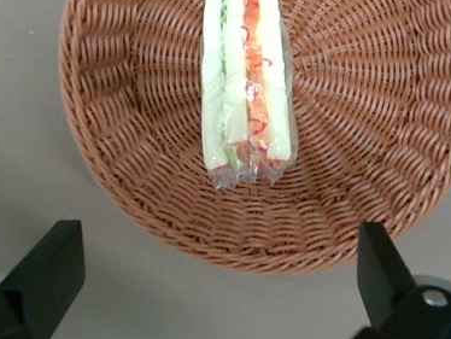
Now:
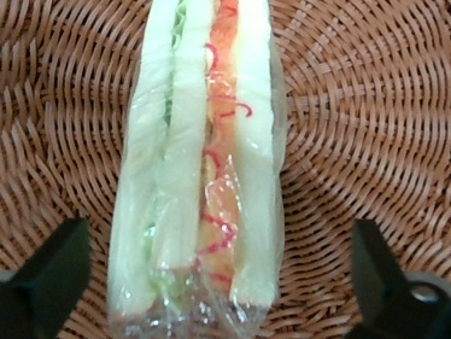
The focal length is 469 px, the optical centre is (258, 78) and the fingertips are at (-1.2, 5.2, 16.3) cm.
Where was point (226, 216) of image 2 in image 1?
[261, 116]
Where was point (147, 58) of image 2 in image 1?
[207, 37]
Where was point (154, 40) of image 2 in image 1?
[210, 26]
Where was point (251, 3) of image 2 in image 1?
out of view
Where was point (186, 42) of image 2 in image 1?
[229, 26]
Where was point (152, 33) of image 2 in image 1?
[207, 22]
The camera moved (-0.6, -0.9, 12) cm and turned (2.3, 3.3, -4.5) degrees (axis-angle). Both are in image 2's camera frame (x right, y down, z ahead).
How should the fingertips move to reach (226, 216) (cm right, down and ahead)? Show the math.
In image 1: (261, 116)
Lens distortion: small
Without the rotation = (261, 116) rotated by (-2.3, -3.3, 4.5) degrees = (230, 134)
Shift in y = 134 − 216 = -82 px
Pixels from centre = 134 − 78 = 56 px
Depth = (focal length × move down − pixels from centre × move ahead) ÷ shift = (469 × (-0.9) − 56 × 12) ÷ (-82) = (-422.1 − 672) ÷ (-82) = -1094.1 ÷ (-82) = 13.3 cm
Right of the camera = (x − centre x) × depth ÷ focal length = (226 − 258) × 13.3 ÷ 469 = -0.9 cm
Down from the camera = (y − centre y) × depth ÷ focal length = (216 − 78) × 13.3 ÷ 469 = 3.9 cm
Offset = (right, down, depth) − fingertips = (-0.9, 3.9, 13.3) − (-1.2, 5.2, 16.3) = (0.3, -1.3, -3.0) cm
Between the fingers? maybe
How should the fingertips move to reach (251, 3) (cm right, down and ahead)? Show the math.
In image 1: out of view, so can't triangulate
Depth by eye ≈ 16.6 cm
Right of the camera = (x − centre x) × depth ÷ focal length = (251 − 258) × 16.6 ÷ 469 = -0.2 cm
Down from the camera = (y − centre y) × depth ÷ focal length = (3 − 78) × 16.6 ÷ 469 = -2.7 cm
Offset = (right, down, depth) − fingertips = (-0.2, -2.7, 16.6) − (-1.2, 5.2, 16.3) = (1.0, -7.9, 0.3) cm
Between the fingers? no
